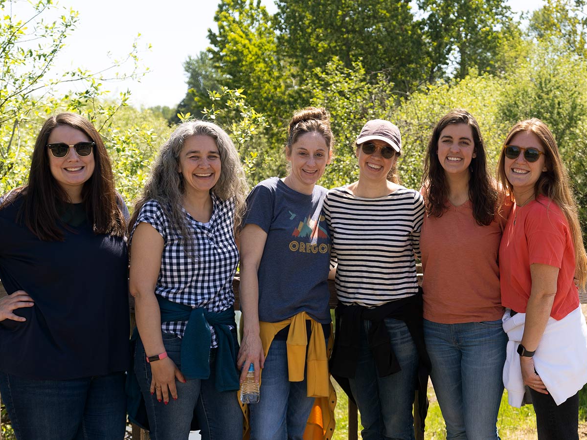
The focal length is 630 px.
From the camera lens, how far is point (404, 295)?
291 centimetres

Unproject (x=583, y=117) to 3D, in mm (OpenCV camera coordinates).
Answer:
(8108, -2869, 17146)

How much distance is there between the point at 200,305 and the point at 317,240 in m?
0.61

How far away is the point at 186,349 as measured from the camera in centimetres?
264

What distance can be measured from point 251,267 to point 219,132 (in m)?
0.63

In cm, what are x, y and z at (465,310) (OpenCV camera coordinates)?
(78, 41, 280)

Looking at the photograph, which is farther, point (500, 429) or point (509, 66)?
point (509, 66)

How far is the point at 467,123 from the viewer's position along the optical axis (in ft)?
9.60

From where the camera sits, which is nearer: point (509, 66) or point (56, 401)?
point (56, 401)

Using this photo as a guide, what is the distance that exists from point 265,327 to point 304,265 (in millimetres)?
335

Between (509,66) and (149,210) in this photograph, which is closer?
(149,210)

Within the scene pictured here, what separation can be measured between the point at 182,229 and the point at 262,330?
0.61m

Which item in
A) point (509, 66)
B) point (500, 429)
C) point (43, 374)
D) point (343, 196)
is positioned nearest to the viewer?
point (43, 374)

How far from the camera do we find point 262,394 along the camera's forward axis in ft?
9.31

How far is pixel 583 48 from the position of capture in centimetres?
2509

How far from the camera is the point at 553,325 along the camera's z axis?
268cm

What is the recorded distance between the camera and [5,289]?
9.59 ft

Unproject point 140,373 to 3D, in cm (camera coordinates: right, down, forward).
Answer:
(-66, 66, 273)

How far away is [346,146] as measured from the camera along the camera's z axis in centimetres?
1184

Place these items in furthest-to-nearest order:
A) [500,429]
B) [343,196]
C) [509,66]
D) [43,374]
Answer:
[509,66]
[500,429]
[343,196]
[43,374]

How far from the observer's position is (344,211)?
2.98 meters

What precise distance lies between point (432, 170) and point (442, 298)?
63 centimetres

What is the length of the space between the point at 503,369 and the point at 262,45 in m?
21.8
